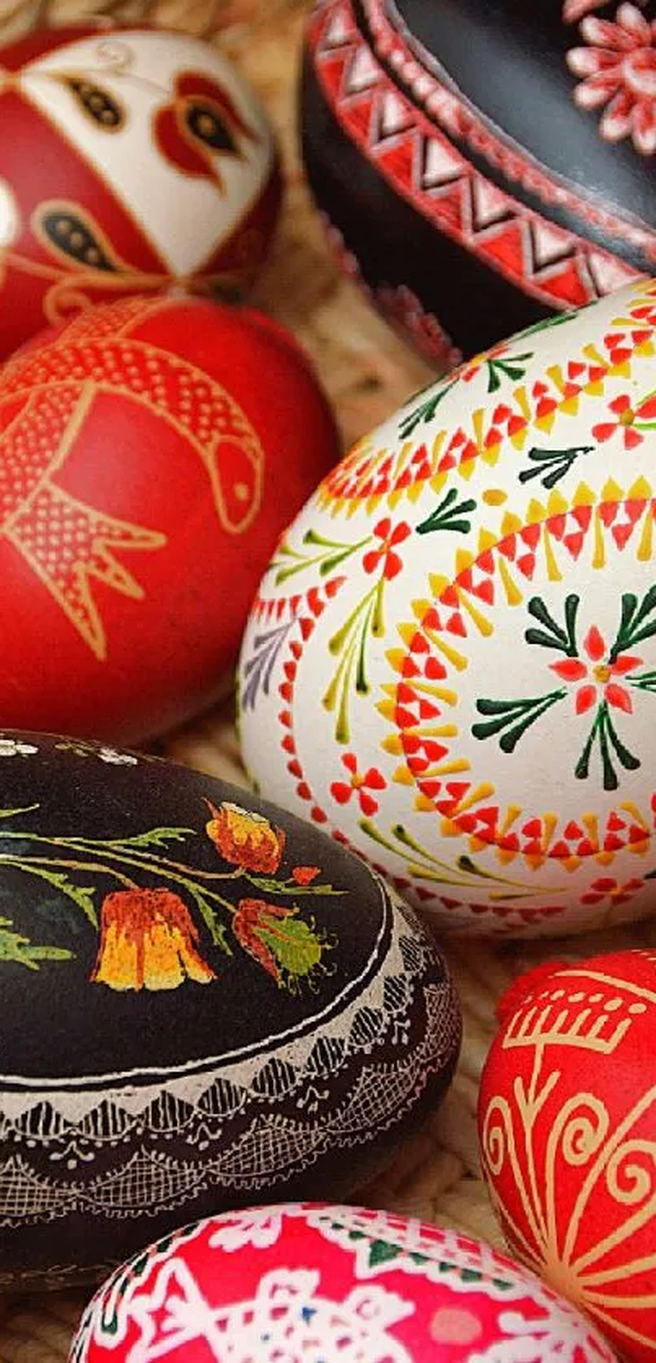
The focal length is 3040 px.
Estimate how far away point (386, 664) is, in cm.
33.7
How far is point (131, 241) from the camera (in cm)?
41.3
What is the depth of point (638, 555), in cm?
31.9
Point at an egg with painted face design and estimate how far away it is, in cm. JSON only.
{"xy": [329, 1297], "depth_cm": 28.6}
